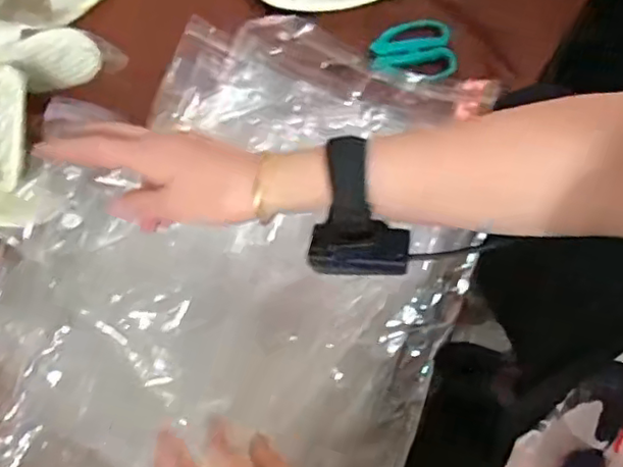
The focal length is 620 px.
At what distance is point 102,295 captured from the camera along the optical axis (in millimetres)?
538

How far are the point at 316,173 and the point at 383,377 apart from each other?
18.2 cm

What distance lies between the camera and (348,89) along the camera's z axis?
0.631 m

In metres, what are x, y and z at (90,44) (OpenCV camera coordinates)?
(-0.204, -0.173, 0.601)

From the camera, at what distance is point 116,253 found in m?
0.541

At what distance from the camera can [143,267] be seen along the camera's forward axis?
54.4 centimetres

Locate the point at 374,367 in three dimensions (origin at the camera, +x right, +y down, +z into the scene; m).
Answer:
(0.051, 0.108, 0.487)

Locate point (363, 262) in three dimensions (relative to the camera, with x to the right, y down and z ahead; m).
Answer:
(0.036, 0.021, 0.419)

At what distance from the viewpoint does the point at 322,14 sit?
27.95 inches

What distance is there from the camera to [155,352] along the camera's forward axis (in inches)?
18.69

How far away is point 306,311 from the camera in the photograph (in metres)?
0.532

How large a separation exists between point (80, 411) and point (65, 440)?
27 mm

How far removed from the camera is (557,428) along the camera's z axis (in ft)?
1.252

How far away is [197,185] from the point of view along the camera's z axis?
40.7 centimetres
